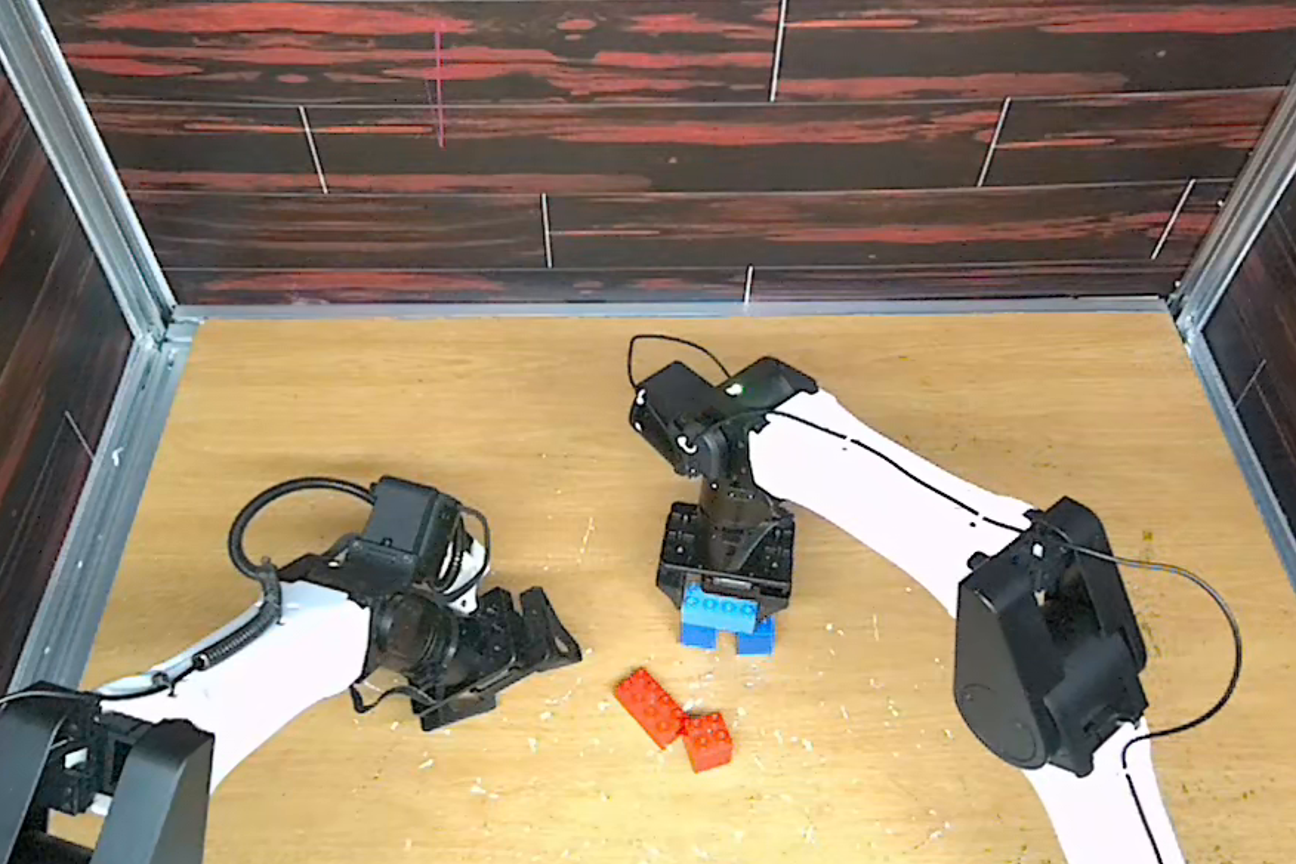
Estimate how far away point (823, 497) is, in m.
0.667
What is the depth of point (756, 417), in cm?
69.7
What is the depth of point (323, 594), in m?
0.646
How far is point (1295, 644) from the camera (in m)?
0.971
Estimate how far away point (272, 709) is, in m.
0.565
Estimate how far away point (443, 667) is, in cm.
77.7
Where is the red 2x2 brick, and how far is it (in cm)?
(710, 741), 87.4 cm
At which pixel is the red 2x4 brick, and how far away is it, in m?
(656, 713), 0.910 m
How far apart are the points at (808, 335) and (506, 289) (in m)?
0.345
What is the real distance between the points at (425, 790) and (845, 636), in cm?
38.6
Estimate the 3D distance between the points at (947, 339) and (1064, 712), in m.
0.681
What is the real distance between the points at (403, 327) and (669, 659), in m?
0.497
